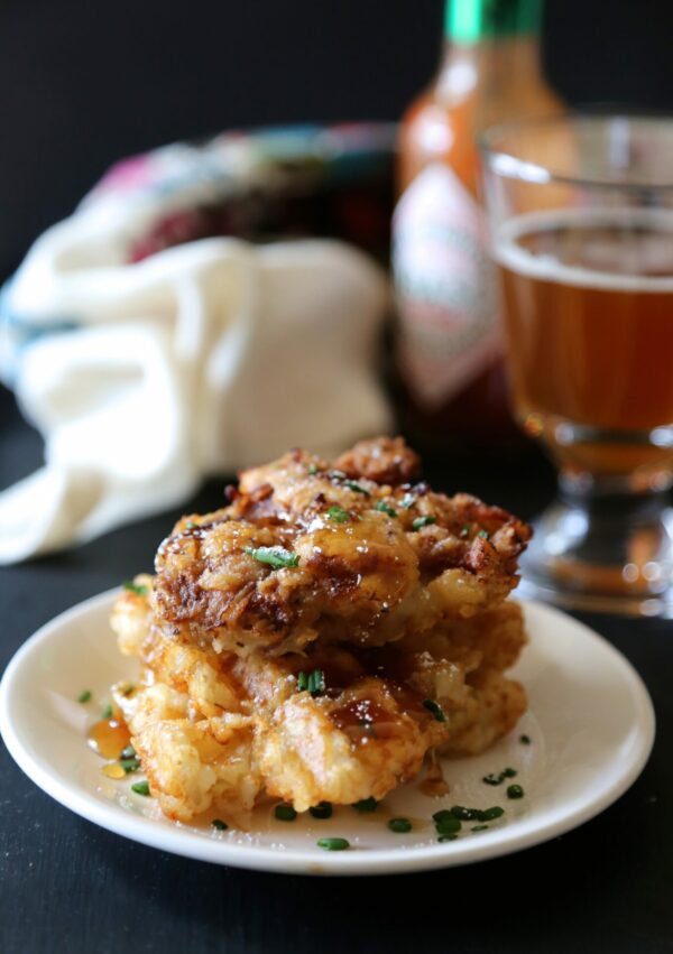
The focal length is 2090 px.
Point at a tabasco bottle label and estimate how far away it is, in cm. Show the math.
Position in the image: (442, 286)
Edges: (438, 163), (446, 400)
Apparent size = √((446 − 438)² + (400 − 163)²) = 237 px
True size ≈ 7.2 cm
Distance from the camera = focal length × true size ÷ apparent size = 2090 × 7.2 ÷ 237 = 63.5 cm
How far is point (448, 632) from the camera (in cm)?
43.2
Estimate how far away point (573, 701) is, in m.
0.449
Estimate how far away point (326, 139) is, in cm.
71.1
